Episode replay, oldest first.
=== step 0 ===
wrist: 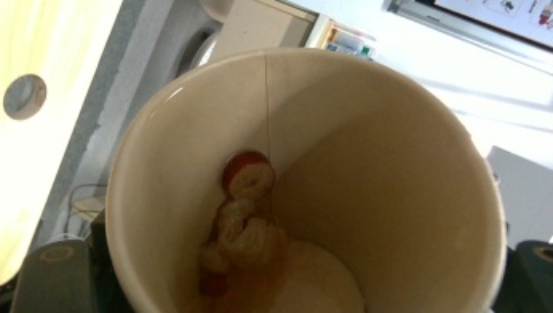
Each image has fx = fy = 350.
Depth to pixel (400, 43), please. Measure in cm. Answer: About 139.4 centimetres.
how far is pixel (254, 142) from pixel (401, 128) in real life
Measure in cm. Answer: About 5.3 centimetres.
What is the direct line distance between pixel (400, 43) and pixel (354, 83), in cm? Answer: About 143.2 centimetres.
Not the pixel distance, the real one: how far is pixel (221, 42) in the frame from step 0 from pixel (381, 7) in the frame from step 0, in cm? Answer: About 64.4 centimetres.
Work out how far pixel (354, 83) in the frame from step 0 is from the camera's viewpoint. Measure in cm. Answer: About 10.3 centimetres.
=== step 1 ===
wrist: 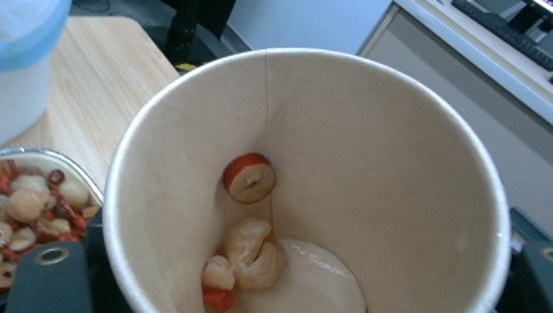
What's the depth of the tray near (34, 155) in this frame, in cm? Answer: About 25.1 centimetres.
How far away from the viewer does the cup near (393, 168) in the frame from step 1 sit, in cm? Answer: About 10.9 centimetres.
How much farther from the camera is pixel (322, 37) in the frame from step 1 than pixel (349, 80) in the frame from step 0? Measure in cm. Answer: 147.1 centimetres.
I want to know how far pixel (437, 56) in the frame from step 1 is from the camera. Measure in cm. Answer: About 129.2 centimetres.
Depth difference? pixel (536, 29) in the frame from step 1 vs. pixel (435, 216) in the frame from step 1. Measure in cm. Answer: About 157.5 centimetres.
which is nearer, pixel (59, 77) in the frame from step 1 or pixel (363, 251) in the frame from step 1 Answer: Pixel (363, 251) in the frame from step 1.
